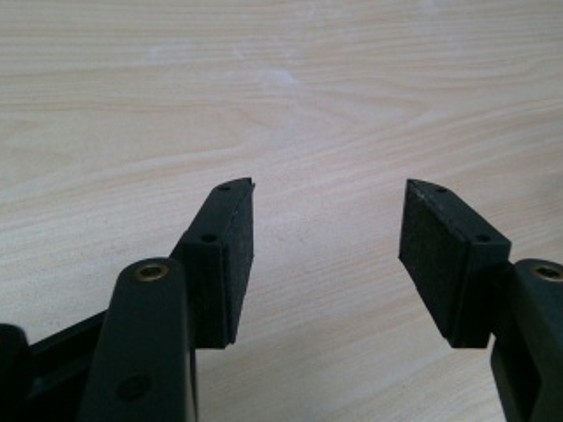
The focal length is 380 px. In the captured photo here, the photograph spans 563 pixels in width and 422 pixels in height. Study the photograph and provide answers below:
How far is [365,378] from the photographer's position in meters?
0.15

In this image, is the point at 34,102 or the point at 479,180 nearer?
the point at 34,102

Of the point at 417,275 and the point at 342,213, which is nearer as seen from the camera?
the point at 417,275

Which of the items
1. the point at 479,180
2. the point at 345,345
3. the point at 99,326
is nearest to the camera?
the point at 99,326

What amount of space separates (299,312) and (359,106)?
0.13 m

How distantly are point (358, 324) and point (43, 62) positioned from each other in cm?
19.4

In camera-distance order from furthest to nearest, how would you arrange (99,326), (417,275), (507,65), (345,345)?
(507,65) > (345,345) > (417,275) > (99,326)

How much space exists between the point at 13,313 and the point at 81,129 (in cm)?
8.4

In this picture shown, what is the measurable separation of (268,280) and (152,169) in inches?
2.85

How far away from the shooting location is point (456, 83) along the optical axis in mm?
258

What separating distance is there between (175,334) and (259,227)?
0.366 ft

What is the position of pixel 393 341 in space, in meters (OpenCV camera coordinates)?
(0.047, 0.055, 0.157)

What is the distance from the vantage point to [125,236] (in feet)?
0.52

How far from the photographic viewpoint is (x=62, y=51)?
0.652 ft

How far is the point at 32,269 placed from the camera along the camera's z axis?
0.473 ft

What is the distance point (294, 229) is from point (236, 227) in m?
0.08

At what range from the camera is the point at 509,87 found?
26.9 cm

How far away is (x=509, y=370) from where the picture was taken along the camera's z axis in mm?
68

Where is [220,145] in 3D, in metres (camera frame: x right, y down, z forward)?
(-0.029, -0.032, 0.189)

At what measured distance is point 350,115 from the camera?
0.22 metres

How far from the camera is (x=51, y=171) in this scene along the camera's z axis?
0.541 ft

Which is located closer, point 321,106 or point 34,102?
point 34,102

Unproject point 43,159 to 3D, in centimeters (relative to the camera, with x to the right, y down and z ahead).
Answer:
(-10.0, -2.2, 16.7)
